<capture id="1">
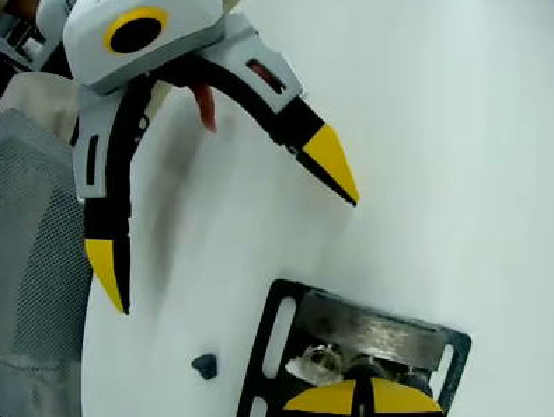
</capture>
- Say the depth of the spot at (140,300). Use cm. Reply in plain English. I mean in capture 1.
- It's 22.2 centimeters away.
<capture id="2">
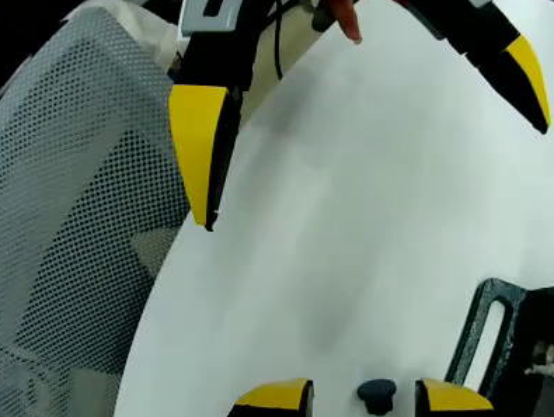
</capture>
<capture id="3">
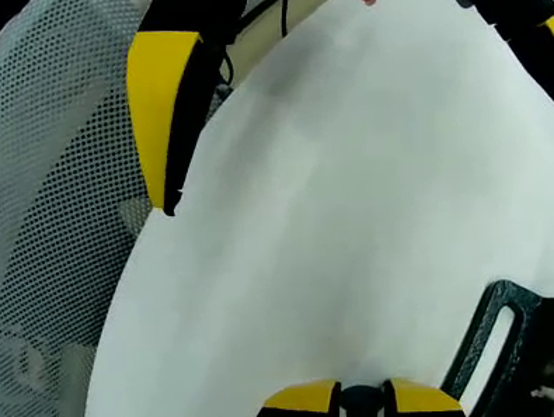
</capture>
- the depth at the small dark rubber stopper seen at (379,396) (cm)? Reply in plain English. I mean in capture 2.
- I'd estimate 10.8 centimeters.
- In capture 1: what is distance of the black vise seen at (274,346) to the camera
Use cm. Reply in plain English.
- The depth is 18.2 centimeters.
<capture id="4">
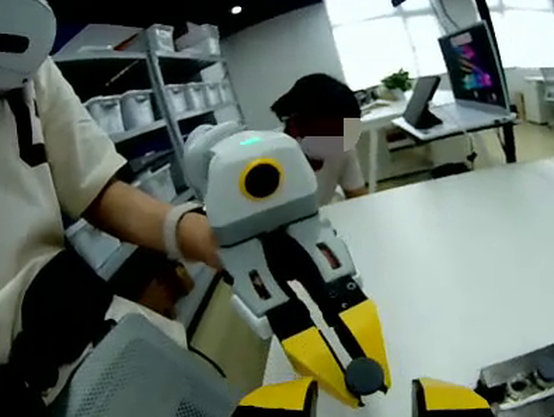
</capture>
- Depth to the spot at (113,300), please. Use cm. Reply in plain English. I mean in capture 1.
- Its depth is about 15.4 centimeters.
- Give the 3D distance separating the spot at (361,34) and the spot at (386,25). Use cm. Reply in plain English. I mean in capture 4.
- Roughly 38.4 centimeters in a straight line.
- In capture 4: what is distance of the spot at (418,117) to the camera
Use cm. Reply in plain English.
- It's about 67.1 centimeters away.
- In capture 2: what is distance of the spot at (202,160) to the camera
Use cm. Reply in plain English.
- Estimated at 9.1 centimeters.
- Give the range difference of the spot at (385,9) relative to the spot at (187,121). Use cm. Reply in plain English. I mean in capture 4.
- 91.0 centimeters behind.
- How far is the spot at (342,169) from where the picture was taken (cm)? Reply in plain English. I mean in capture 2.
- It's about 17.8 centimeters away.
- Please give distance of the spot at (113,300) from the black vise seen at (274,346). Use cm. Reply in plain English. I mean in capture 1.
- Just about 10.7 centimeters.
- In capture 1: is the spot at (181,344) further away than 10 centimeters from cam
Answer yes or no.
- yes
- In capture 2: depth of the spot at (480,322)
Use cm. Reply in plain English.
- I'd say 11.3 centimeters.
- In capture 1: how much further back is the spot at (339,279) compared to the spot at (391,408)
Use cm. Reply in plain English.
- About 11.3 centimeters further away.
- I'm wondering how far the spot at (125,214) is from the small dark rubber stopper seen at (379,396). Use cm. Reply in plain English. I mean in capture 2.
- Roughly 20.2 centimeters in a straight line.
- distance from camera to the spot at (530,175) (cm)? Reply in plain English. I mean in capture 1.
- Depth: 16.5 centimeters.
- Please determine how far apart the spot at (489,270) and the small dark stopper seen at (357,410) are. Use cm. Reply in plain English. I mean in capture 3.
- approx 8.6 centimeters
